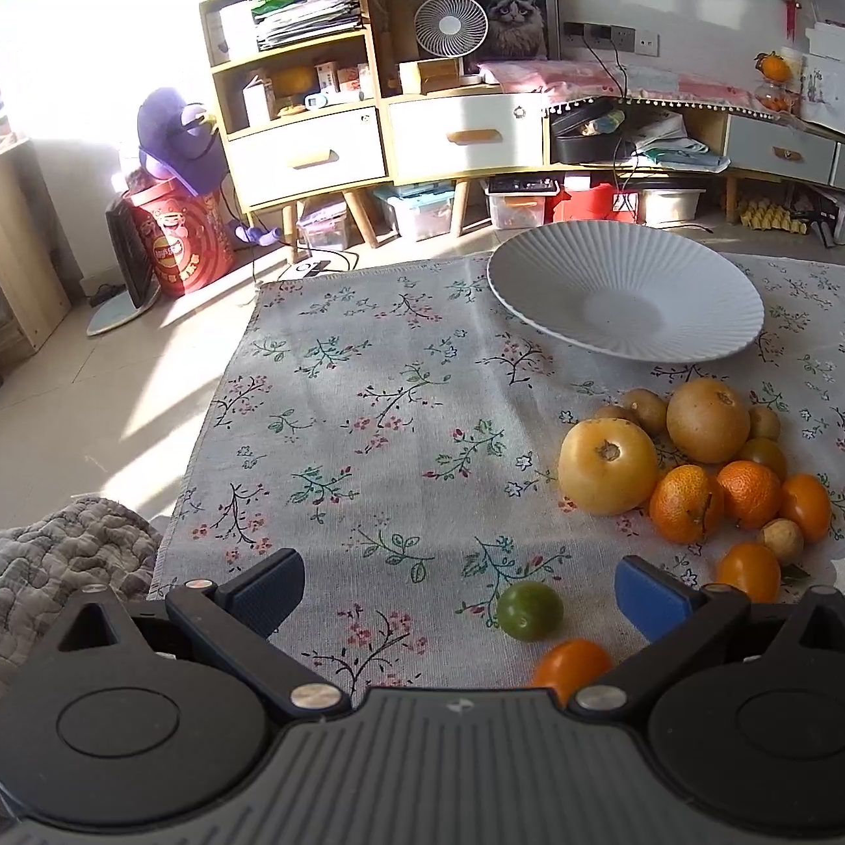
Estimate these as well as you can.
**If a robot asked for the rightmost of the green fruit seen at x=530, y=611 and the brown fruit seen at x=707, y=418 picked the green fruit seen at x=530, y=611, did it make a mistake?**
Yes

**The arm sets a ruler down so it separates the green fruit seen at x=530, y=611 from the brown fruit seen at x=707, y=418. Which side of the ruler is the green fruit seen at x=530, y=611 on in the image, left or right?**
Left

